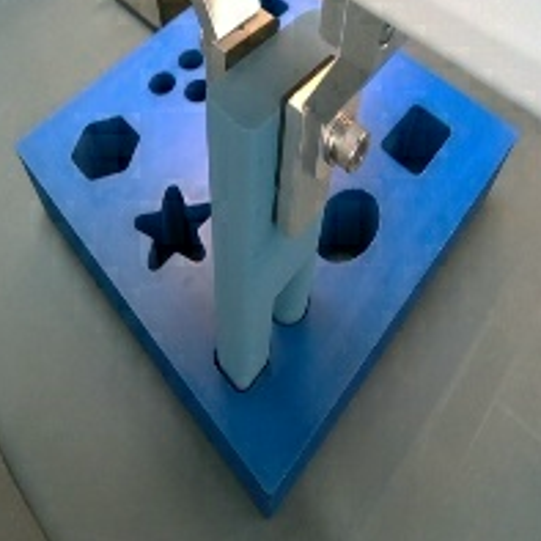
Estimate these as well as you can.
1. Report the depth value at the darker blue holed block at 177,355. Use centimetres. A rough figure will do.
21
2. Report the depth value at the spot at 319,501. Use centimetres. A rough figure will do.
23
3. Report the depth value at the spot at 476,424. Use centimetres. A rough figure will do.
25
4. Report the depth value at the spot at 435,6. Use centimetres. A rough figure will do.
7
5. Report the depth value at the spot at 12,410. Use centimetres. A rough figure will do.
25
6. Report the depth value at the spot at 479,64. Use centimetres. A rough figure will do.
7
